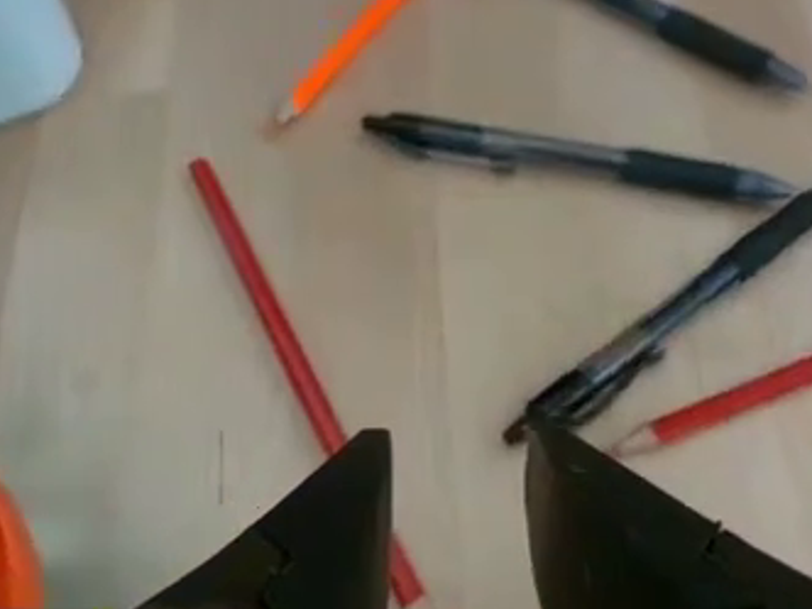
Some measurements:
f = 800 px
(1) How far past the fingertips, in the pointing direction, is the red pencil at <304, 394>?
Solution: About 115 mm.
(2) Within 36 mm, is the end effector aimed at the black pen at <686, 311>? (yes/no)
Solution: No.
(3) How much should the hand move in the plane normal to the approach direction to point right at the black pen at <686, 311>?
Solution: Right 80 mm / down 20 mm.
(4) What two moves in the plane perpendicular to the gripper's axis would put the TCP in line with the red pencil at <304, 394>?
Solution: Left 34 mm / down 41 mm.
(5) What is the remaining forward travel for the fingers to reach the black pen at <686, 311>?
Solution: About 129 mm.
